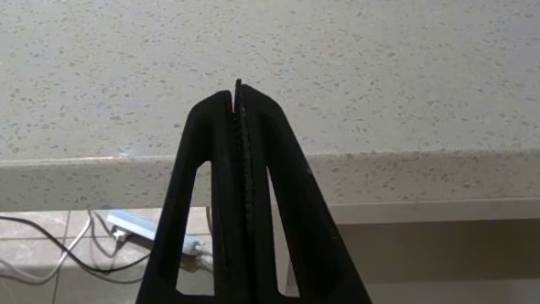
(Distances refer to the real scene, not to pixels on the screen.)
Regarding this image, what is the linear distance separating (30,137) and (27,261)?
102.9cm

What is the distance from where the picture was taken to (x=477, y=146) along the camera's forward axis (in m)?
0.320

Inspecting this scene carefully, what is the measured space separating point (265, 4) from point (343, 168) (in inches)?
6.04

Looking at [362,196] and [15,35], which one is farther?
[15,35]

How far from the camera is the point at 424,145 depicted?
0.320 m

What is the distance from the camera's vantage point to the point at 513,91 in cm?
35.6

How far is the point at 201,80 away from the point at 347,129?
0.090 metres

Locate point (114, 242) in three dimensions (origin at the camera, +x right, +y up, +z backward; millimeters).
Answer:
(-341, -199, -1274)

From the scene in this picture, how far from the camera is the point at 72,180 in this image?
30.1cm

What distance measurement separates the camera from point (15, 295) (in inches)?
46.16

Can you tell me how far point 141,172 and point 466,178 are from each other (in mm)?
169

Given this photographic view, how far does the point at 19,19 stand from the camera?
0.389 metres

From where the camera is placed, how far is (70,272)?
47.91 inches

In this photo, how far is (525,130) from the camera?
1.089ft

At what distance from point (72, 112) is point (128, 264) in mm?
971

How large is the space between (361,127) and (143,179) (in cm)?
12.0

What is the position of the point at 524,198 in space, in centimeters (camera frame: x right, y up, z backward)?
(13.4, -2.4, -33.6)

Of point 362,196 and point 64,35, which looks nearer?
point 362,196

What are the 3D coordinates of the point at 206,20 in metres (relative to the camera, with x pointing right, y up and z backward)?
(-0.043, 0.088, -0.396)

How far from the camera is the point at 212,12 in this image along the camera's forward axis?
0.404 meters
